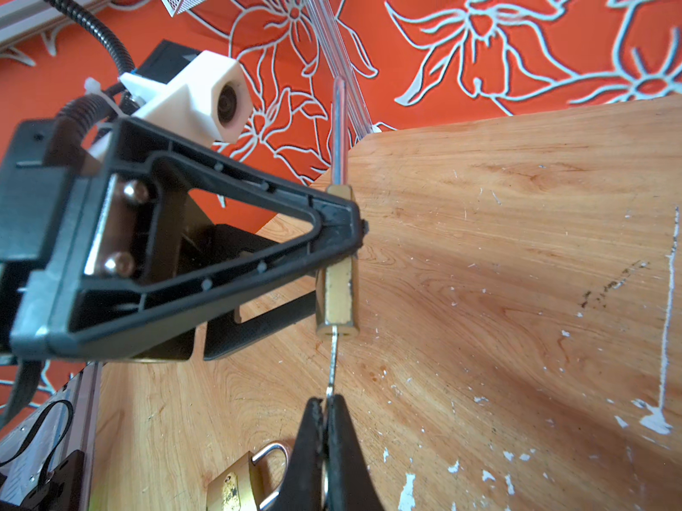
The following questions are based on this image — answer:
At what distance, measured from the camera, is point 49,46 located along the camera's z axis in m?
0.386

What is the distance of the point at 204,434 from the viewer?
286 millimetres

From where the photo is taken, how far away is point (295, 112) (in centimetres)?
63.9

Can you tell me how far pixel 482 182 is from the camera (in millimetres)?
379

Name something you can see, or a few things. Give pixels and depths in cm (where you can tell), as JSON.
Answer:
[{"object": "long-shackle padlock", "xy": [337, 300], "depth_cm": 8.9}, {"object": "key", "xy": [332, 367]}]

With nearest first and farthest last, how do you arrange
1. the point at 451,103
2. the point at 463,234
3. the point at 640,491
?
1. the point at 640,491
2. the point at 463,234
3. the point at 451,103

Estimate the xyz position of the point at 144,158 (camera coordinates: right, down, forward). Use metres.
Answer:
(-0.063, -0.029, 0.087)

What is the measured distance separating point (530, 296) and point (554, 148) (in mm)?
224

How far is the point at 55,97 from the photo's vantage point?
15.84 inches

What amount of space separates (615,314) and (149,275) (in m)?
0.278

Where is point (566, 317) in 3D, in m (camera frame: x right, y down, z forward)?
(0.166, 0.042, 0.222)

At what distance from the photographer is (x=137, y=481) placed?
0.920 ft

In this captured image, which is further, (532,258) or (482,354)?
(532,258)

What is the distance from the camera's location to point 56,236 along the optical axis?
0.232 ft

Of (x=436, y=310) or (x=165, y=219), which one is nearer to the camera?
(x=165, y=219)

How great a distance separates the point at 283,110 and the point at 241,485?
2.033ft

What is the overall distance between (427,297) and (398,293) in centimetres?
3.0

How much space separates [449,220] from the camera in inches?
13.95
